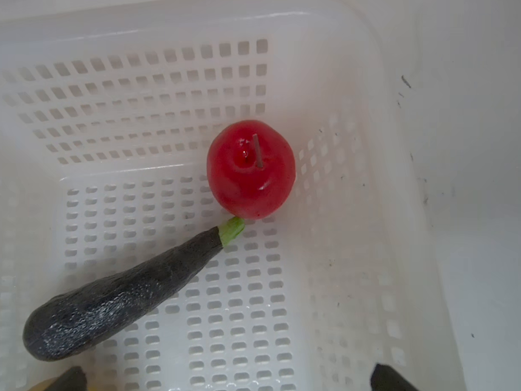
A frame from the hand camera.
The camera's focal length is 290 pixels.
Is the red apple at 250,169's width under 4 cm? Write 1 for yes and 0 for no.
0
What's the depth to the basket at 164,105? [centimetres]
~18.9 cm
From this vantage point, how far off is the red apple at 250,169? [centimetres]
~18.2 cm
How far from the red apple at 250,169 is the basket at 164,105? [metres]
~0.070 m
